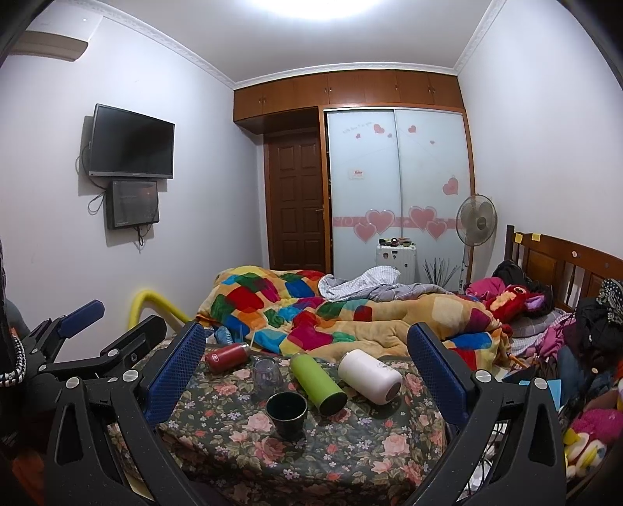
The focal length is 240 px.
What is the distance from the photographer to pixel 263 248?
3.289 m

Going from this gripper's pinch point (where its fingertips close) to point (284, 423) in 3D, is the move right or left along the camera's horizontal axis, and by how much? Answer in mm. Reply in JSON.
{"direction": "left", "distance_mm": 33}

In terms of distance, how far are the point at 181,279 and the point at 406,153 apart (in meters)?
2.325

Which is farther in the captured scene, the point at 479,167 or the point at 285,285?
the point at 479,167

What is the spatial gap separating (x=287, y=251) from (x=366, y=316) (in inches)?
91.63

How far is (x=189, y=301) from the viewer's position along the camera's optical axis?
1.819 meters

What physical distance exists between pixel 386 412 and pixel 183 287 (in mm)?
1779

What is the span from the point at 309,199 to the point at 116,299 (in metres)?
2.437

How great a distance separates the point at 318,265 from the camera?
10.247 feet

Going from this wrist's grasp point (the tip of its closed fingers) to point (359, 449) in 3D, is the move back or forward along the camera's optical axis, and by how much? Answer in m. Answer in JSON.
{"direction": "forward", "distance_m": 0.194}

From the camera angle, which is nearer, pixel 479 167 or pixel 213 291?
pixel 213 291

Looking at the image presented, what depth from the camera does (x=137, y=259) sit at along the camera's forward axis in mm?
1300

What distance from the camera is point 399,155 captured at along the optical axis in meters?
2.066

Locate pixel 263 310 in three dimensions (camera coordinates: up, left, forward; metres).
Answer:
(-0.237, 0.183, 1.053)

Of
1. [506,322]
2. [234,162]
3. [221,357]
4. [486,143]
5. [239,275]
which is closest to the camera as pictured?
[221,357]

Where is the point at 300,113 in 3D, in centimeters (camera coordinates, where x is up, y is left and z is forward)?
(156.5, 3.8, 228.3)

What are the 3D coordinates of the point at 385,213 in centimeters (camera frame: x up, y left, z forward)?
(42.3, -79.1, 222.7)

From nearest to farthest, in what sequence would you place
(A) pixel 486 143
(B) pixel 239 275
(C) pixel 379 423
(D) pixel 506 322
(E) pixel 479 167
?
(C) pixel 379 423
(D) pixel 506 322
(B) pixel 239 275
(A) pixel 486 143
(E) pixel 479 167

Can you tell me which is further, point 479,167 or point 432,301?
point 479,167

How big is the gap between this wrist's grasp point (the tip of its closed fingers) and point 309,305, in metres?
0.997

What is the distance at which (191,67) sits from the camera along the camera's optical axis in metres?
1.502

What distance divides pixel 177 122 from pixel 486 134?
8.577ft

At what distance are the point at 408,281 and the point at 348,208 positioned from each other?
2.999 ft

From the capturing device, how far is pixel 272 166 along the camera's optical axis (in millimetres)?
3041

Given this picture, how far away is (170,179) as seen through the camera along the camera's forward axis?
151.5cm

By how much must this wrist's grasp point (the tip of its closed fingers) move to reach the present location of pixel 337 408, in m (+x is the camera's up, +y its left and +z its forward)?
(-0.271, -0.068, 0.288)

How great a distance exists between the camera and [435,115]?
1851mm
